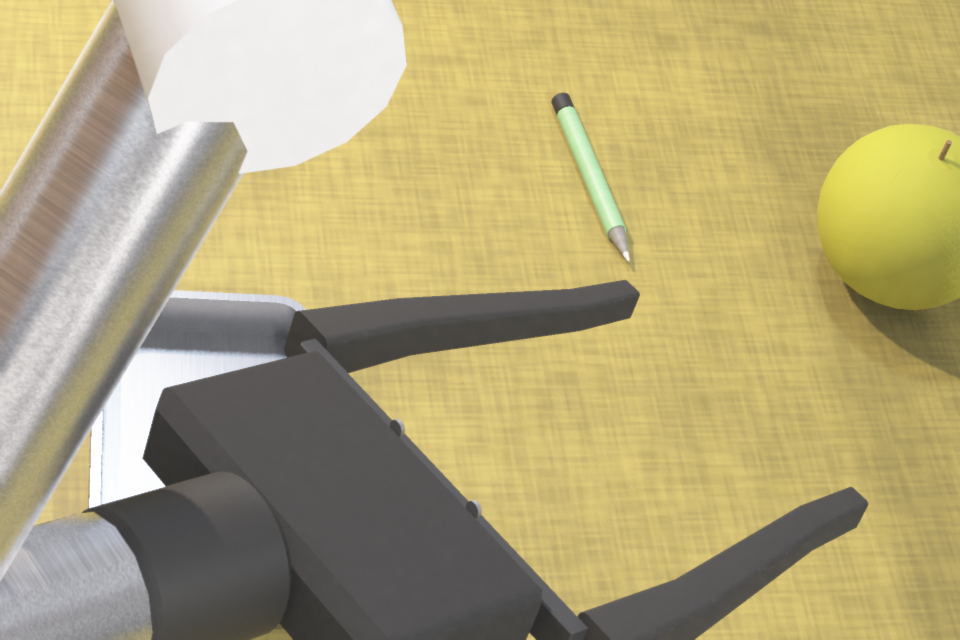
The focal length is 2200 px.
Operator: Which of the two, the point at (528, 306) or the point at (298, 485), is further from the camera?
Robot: The point at (528, 306).
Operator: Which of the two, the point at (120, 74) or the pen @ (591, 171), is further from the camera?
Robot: The pen @ (591, 171).
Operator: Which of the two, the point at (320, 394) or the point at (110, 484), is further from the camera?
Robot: The point at (110, 484).
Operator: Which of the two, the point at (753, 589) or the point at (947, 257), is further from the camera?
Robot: The point at (947, 257).
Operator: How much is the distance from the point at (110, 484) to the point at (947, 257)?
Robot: 36.0 cm.
